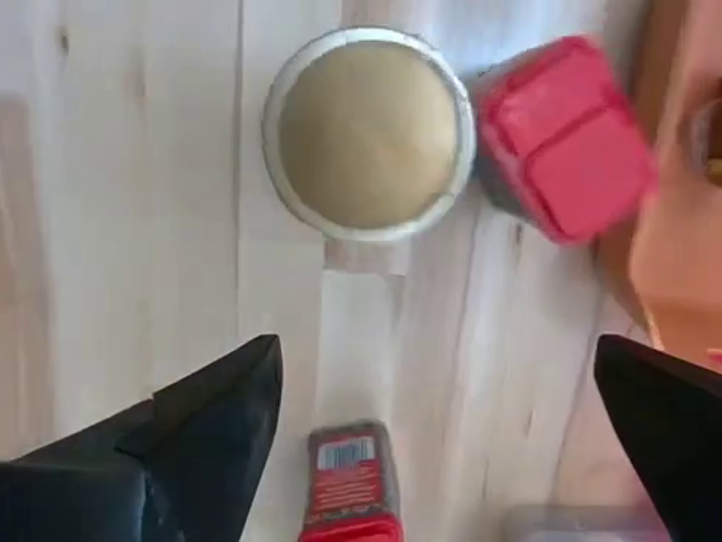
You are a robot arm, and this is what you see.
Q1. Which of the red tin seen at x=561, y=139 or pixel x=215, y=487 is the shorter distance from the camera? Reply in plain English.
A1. I'd say pixel x=215, y=487.

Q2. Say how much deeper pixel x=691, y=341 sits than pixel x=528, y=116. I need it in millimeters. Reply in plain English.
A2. 71 millimetres behind.

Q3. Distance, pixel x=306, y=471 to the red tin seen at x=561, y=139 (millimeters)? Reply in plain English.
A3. They're about 229 millimetres apart.

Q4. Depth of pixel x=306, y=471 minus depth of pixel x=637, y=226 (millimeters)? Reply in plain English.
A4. The gap is 84 millimetres.

